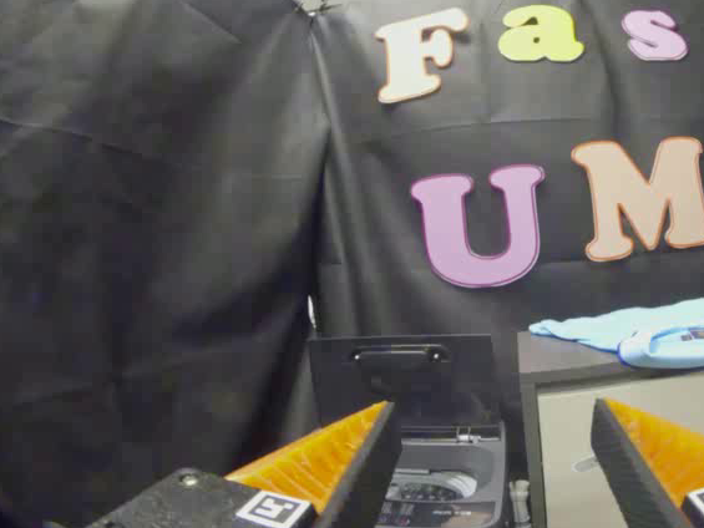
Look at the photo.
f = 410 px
Q: Does pixel (370, 136) lie beyond 200 cm of the camera?
A: no
Q: Does the cabinet at (593, 506) lie beyond 10 cm of the camera?
A: yes
Q: Does pixel (487, 213) lie beyond 40 cm of the camera?
A: yes
Q: Does pixel (698, 481) lie beyond 4 cm of the camera?
A: yes
Q: Does pixel (618, 242) lie beyond 40 cm of the camera?
A: yes
Q: Does pixel (211, 379) lie beyond 110 cm of the camera?
A: no
Q: What distance separates pixel (542, 21) from the camera? A rough figure will do. Reply in plain English.
A: The depth is 80 cm.
